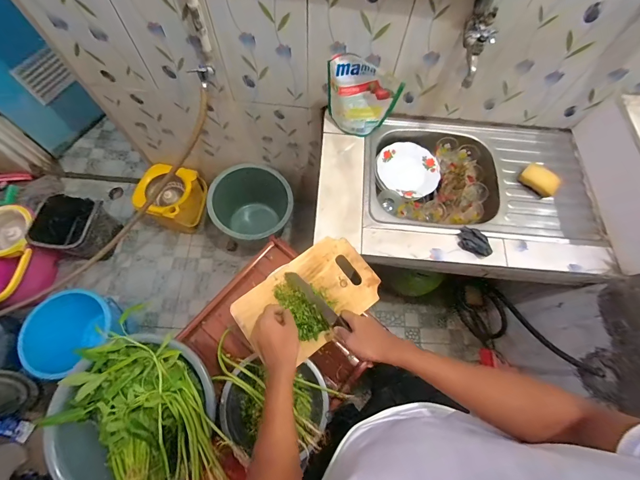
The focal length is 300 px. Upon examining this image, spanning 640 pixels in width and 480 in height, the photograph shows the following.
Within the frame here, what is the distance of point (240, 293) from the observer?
844 mm

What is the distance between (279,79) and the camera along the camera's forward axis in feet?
2.996

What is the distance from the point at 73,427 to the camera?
1.996 ft

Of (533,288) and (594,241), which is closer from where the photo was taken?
(594,241)

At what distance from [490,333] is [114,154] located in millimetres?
2134

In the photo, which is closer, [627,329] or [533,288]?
[627,329]

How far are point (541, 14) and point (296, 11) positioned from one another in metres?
0.556

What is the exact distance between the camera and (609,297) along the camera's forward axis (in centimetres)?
85.3

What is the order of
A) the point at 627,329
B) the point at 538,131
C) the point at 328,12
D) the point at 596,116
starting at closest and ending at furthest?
1. the point at 328,12
2. the point at 627,329
3. the point at 596,116
4. the point at 538,131

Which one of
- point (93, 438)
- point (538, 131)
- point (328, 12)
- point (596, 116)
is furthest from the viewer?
point (538, 131)

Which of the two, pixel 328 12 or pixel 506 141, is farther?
pixel 506 141

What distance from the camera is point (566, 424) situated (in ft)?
1.069

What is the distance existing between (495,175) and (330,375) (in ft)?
2.551

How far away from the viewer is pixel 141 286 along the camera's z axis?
1.489m

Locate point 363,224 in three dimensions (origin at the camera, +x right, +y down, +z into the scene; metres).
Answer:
(0.124, -0.044, 0.859)

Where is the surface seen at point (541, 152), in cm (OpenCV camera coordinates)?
(73.5, -28.9, 101.0)

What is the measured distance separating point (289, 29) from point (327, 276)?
2.065 ft

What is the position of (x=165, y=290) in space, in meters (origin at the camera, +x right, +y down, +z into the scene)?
(-0.714, 0.232, 1.407)

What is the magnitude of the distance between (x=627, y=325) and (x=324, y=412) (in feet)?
2.733

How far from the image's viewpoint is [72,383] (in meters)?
0.611

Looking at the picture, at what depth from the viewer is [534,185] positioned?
0.916 meters

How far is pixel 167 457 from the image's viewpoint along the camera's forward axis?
0.594m

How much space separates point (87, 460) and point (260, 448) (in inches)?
18.54
